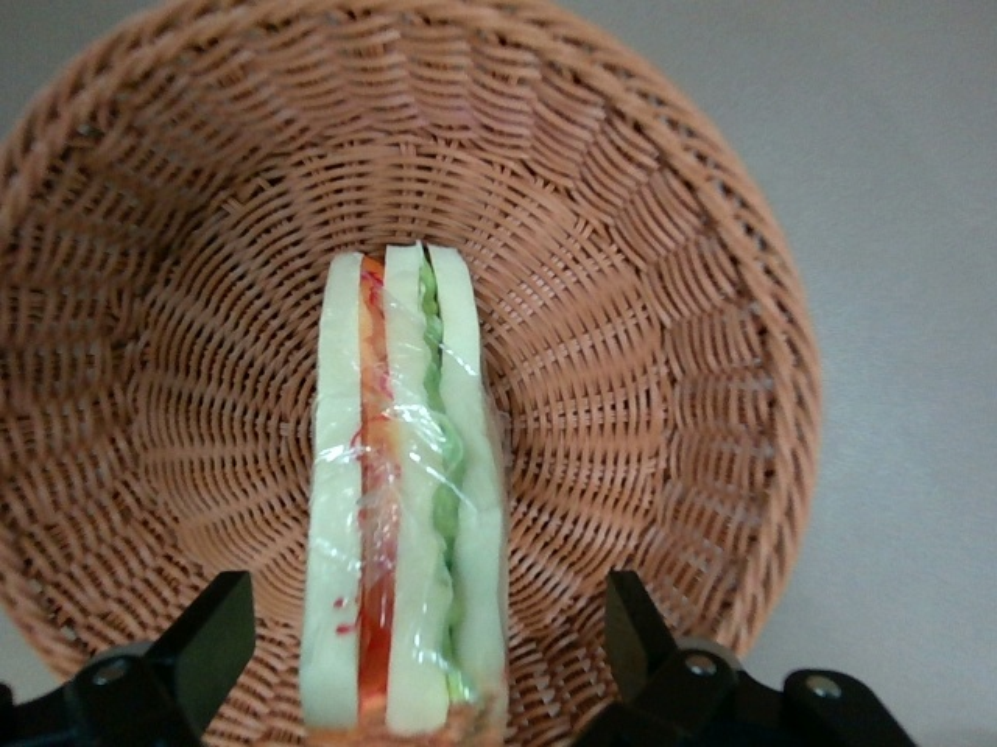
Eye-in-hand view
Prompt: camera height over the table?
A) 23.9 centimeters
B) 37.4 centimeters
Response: A

